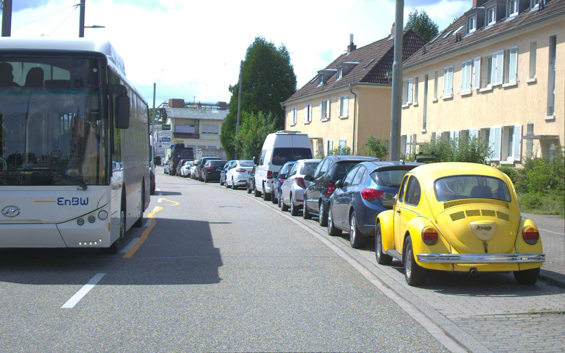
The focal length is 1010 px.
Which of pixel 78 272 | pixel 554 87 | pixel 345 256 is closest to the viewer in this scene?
pixel 78 272

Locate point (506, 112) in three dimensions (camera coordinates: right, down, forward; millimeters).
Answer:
(8754, -2339, 39128)

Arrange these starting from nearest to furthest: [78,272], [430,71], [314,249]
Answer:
[78,272] < [314,249] < [430,71]

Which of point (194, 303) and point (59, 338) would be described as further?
point (194, 303)

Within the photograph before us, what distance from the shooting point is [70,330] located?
898cm

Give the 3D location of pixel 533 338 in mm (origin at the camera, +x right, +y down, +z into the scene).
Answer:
(2231, 1447, 8886)

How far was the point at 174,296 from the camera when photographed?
36.7 feet

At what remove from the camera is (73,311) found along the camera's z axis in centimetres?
1024

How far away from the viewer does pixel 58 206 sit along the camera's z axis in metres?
13.8

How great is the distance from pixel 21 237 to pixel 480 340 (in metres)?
7.43

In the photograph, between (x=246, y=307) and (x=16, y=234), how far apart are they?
468cm

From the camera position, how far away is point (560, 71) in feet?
112

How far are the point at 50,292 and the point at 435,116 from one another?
39.8 meters

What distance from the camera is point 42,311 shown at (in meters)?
10.2

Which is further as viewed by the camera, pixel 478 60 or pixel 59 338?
pixel 478 60

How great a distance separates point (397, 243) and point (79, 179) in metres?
4.45

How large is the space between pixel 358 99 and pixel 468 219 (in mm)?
54079

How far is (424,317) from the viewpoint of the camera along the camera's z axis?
9.95 m

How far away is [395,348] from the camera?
8322mm

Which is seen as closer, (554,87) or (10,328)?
(10,328)

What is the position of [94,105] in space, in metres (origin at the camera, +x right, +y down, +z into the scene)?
(-2.60, -0.93, 14.10)

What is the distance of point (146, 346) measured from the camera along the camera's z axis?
27.2 feet

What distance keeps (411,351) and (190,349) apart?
1.80 metres
